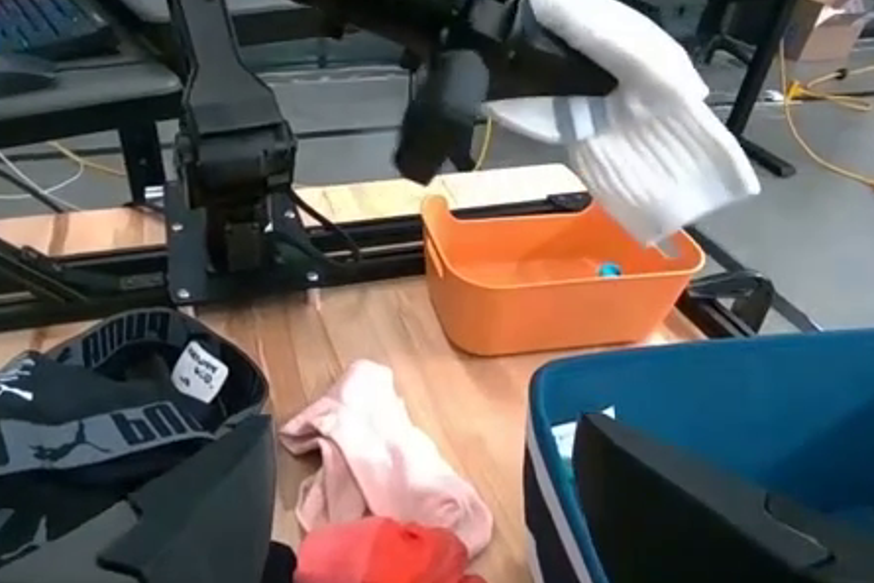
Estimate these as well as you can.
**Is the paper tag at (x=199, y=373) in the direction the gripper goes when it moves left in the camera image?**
yes

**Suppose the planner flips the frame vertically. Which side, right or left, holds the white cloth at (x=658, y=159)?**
right

